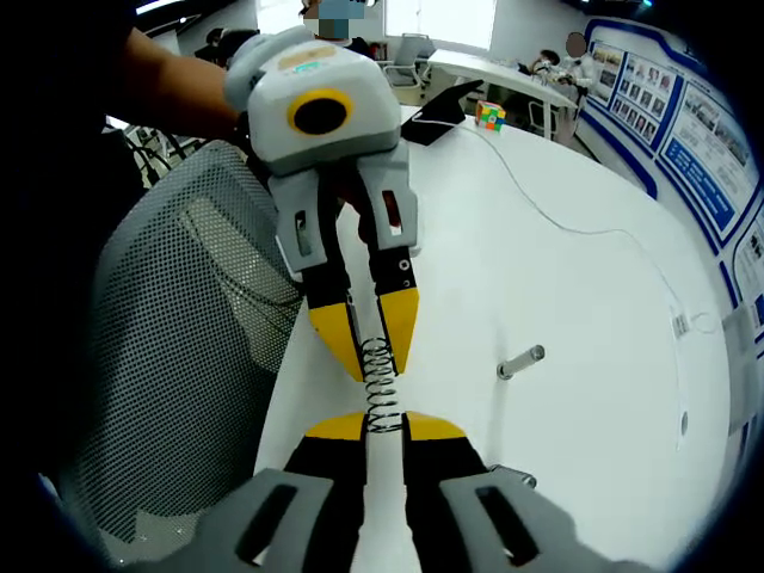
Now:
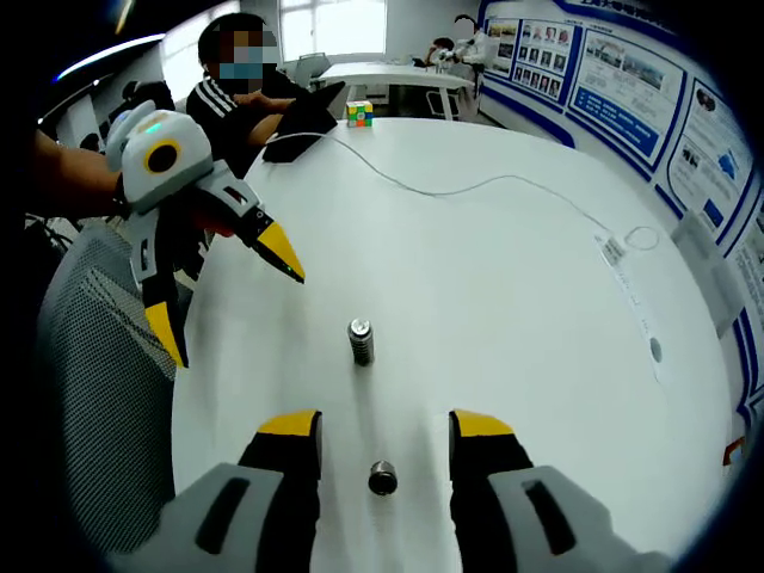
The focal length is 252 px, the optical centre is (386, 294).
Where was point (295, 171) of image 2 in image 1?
[432, 157]
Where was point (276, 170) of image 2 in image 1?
[411, 149]
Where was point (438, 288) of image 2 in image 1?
[563, 322]
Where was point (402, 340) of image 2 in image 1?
[533, 362]
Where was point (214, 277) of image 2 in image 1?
[348, 245]
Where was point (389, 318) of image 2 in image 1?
[526, 339]
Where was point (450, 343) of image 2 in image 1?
[564, 373]
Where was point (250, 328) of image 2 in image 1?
hidden
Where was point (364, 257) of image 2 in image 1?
[509, 273]
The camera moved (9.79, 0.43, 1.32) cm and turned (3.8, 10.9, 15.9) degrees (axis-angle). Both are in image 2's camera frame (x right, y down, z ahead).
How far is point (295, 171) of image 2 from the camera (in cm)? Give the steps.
In image 1: (432, 157)
Lens distortion: too large to triangulate
Depth ≈ 36.7 cm
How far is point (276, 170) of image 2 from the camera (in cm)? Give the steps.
In image 1: (411, 149)
Lens distortion: too large to triangulate
Depth ≈ 37.4 cm
